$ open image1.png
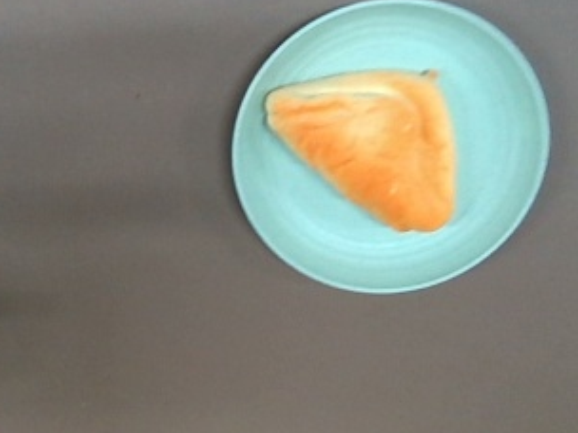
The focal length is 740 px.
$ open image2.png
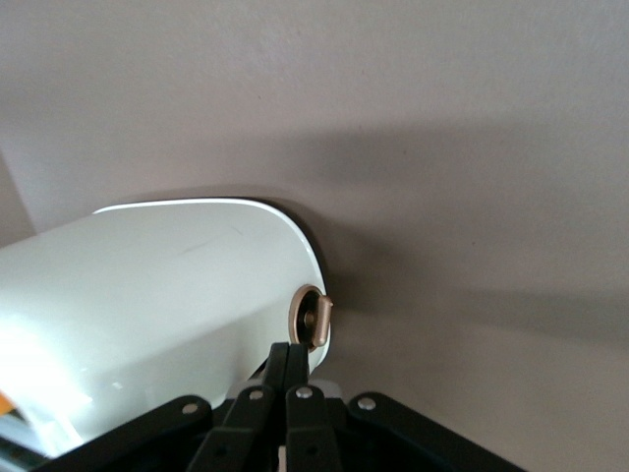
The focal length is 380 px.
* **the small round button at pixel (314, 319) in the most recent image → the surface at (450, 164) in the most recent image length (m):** 0.11
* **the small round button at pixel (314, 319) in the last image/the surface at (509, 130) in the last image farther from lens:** small round button at pixel (314, 319) in the last image
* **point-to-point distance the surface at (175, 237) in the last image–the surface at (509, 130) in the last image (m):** 0.17
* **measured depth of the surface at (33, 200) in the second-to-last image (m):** 0.52
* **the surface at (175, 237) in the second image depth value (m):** 0.19
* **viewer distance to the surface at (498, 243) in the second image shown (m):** 0.20
